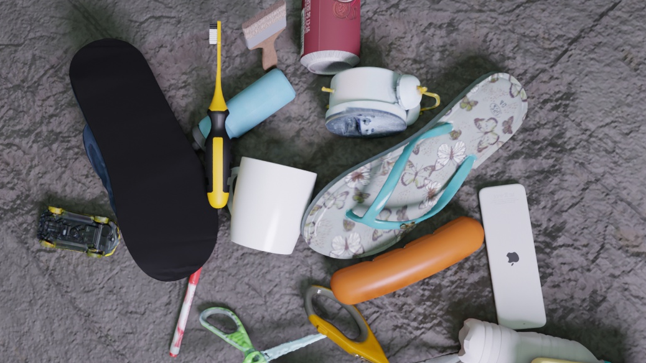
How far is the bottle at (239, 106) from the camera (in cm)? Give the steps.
Edge pixels: (194, 147), (288, 80)
Actual span ~ 12.9 cm
Apparent span = sqrt((288 - 194)**2 + (147 - 80)**2) = 115 px
Focal length ~ 570 px
Depth = focal length * actual span / apparent span = 570 * 12.9 / 115 = 63.9 cm
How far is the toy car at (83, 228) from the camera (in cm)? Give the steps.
Edge pixels: (38, 224), (119, 240)
Actual span ~ 9.6 cm
Apparent span = sqrt((119 - 38)**2 + (240 - 224)**2) = 83 px
Depth = focal length * actual span / apparent span = 570 * 9.6 / 83 = 65.9 cm
